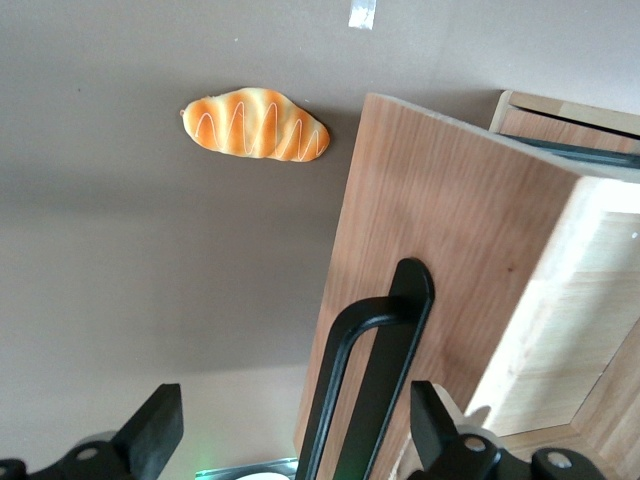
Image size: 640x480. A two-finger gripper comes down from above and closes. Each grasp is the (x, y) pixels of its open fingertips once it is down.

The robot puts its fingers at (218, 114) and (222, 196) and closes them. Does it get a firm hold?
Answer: No

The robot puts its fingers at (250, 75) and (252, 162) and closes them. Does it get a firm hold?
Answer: Yes

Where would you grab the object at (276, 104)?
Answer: [[255, 163], [265, 75]]

